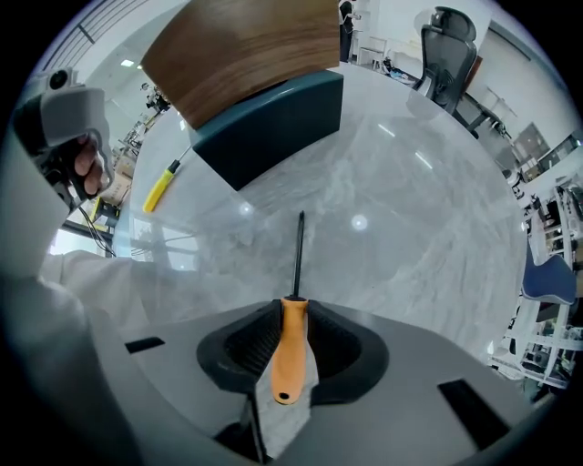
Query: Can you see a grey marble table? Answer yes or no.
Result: yes
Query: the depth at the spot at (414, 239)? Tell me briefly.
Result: 0.108 m.
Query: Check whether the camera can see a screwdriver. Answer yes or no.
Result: yes
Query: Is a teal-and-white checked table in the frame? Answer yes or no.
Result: no
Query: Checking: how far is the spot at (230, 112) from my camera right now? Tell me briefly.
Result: Approximately 0.085 m.
